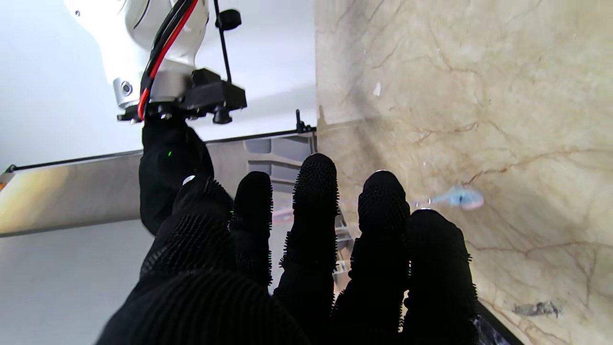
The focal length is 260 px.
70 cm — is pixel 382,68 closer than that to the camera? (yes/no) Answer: yes
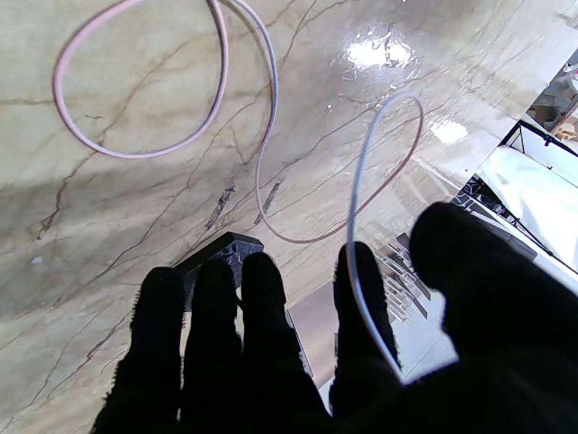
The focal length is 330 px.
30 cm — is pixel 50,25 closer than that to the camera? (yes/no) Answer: yes
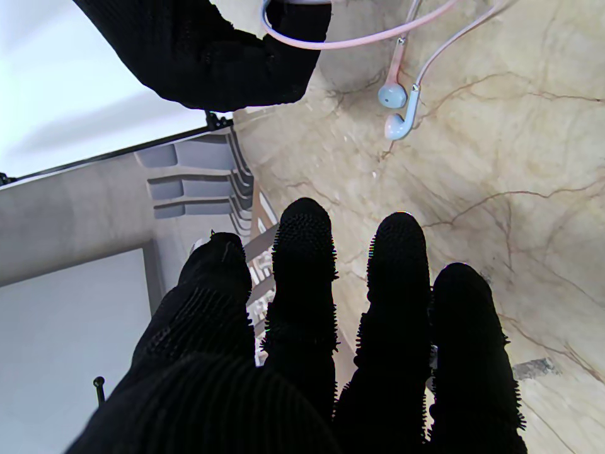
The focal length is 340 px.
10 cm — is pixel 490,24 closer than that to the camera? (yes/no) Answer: no
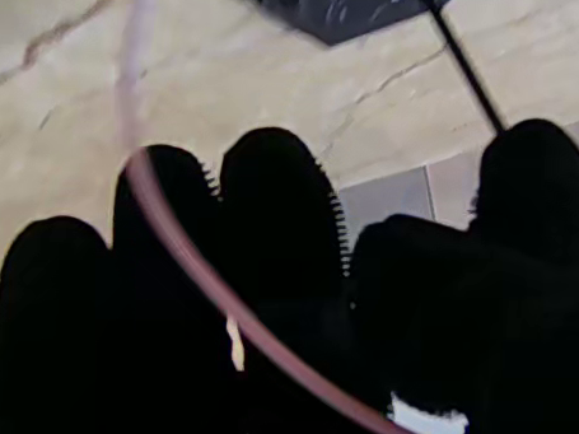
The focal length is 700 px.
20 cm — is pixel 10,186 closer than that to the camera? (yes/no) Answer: no
